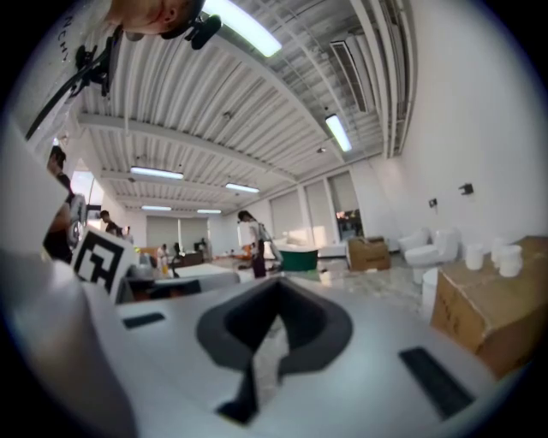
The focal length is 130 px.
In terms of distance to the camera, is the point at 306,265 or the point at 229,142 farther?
the point at 306,265

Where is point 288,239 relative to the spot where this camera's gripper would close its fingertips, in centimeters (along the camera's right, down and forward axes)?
(39.0, 89.4, 478.5)

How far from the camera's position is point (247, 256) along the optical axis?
524.4 centimetres

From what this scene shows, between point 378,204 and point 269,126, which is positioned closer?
point 269,126

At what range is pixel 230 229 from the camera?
266.66 inches

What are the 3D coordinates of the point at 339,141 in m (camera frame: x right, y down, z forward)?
(1.207, -1.442, 2.198)

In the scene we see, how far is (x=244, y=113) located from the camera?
5.683 ft

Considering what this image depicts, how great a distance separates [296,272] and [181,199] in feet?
17.305

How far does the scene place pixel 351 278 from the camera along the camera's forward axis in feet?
6.586

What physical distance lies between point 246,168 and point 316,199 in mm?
2504

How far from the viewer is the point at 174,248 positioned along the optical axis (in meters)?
5.260

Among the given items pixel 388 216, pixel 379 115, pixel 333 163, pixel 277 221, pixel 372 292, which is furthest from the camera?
pixel 277 221

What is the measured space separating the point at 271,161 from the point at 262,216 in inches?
109.55

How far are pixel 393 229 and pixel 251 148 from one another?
13.200 feet

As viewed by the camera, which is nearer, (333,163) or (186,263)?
(186,263)

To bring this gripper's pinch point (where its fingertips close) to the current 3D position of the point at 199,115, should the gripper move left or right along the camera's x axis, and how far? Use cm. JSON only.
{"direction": "left", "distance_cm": 125.6}

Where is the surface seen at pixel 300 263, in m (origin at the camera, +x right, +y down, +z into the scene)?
(0.547, 1.188, 2.950)

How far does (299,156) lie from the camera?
127.99 inches

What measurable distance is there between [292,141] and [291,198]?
8.260ft

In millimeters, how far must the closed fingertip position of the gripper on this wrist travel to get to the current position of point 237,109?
2374

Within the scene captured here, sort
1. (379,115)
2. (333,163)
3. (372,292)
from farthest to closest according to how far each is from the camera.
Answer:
(333,163) → (379,115) → (372,292)

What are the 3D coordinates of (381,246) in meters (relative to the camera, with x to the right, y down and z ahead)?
(1.966, 0.615, 2.028)

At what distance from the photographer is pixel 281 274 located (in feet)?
9.957

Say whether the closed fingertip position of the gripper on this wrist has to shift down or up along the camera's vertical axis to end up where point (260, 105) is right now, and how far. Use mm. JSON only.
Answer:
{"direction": "up", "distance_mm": 1749}

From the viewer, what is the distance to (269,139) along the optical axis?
2442mm

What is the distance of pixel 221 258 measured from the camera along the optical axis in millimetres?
4562

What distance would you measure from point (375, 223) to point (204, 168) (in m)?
4.813
